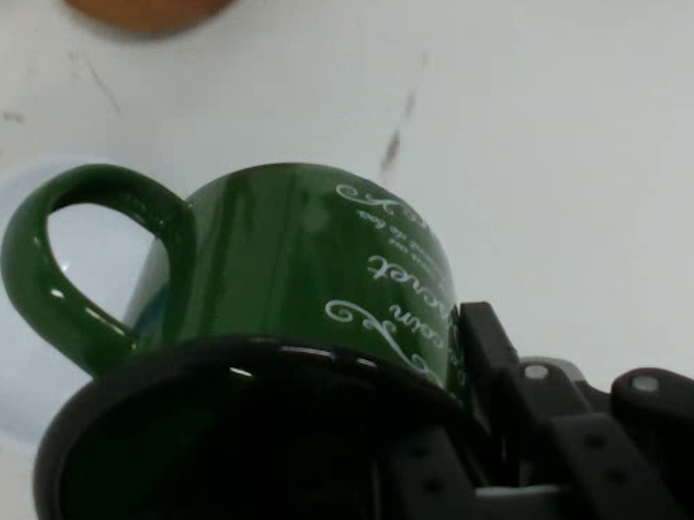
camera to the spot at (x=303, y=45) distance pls approx. 17.7 inches
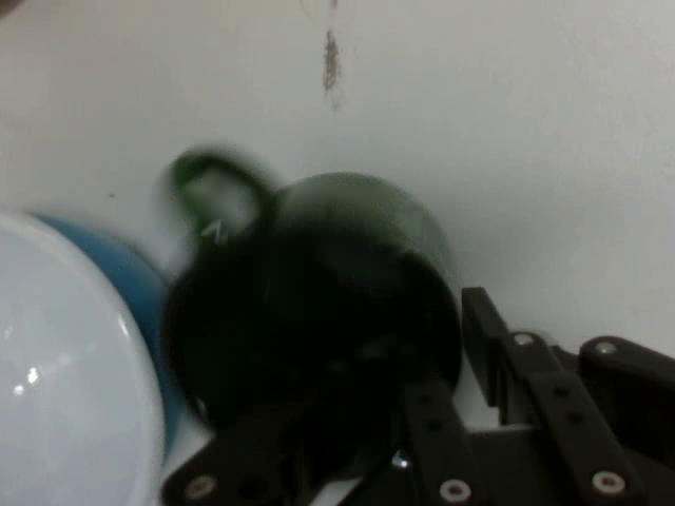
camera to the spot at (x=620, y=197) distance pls approx. 9.1 inches
